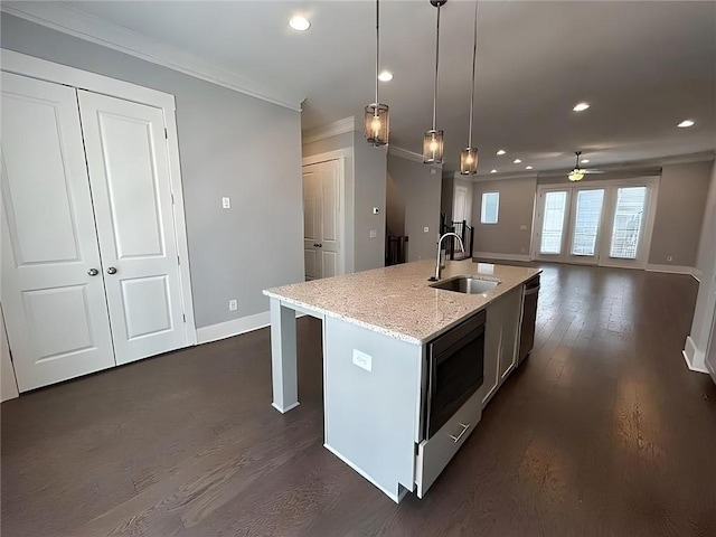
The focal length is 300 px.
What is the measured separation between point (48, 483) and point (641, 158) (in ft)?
32.9

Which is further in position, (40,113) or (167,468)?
(40,113)

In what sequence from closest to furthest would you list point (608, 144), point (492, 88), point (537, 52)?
point (537, 52)
point (492, 88)
point (608, 144)

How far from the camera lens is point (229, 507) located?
4.55 feet

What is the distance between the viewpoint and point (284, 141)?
3543mm

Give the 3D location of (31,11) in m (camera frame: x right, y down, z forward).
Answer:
(-2.18, -1.72, 2.03)

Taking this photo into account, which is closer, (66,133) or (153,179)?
(66,133)

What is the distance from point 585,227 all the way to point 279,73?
29.0ft

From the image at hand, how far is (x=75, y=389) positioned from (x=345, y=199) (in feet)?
11.3

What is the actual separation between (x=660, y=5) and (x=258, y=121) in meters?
3.31

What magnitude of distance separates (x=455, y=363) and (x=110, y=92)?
3.18m

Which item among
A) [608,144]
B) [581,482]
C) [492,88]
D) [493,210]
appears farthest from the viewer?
[493,210]

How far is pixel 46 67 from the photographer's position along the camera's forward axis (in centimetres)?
212

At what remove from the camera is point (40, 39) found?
210 centimetres

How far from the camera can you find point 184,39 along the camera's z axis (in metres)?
2.45

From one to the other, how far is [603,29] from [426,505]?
130 inches

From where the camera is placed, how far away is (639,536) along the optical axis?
4.08 feet

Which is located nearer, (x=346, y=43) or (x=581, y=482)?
(x=581, y=482)

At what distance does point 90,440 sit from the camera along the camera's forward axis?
1.81 m

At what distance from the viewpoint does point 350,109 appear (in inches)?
150

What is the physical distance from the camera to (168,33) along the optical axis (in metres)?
2.37

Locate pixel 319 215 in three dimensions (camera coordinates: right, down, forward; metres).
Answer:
(-0.61, -0.84, 4.82)

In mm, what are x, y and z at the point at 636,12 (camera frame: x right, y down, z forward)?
(1860, -1710, 2029)
